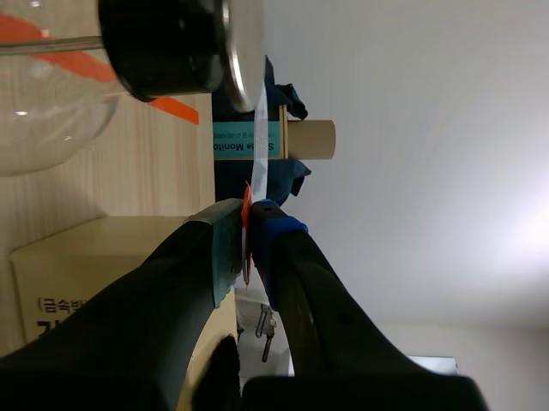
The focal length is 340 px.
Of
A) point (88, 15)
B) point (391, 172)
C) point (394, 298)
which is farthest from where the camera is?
point (394, 298)

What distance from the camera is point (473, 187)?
126.1cm

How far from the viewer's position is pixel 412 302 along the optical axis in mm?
2045

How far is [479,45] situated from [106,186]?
38.96 inches

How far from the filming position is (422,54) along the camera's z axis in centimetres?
91.1

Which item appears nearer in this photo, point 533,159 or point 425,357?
point 533,159

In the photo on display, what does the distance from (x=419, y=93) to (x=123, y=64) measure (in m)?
1.05

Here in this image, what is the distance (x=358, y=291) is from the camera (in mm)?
2017

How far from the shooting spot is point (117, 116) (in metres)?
0.30

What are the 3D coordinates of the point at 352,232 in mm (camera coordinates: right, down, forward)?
(341, 136, 1573)

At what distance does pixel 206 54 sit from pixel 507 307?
2400 millimetres

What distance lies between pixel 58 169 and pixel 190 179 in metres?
0.24

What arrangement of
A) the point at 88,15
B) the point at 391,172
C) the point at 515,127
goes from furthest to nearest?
1. the point at 391,172
2. the point at 515,127
3. the point at 88,15

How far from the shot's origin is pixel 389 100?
3.368ft

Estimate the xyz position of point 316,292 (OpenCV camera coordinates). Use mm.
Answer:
(8, 20, 74)

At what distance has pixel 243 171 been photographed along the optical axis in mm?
592

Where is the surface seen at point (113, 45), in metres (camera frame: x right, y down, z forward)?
(-0.047, -0.045, 0.094)

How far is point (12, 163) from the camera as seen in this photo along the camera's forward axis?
7.80 inches

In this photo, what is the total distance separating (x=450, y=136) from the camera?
3.611 ft

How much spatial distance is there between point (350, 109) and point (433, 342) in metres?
1.97

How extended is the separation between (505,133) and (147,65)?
1.25 m

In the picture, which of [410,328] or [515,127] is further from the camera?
[410,328]

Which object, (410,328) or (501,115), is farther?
(410,328)
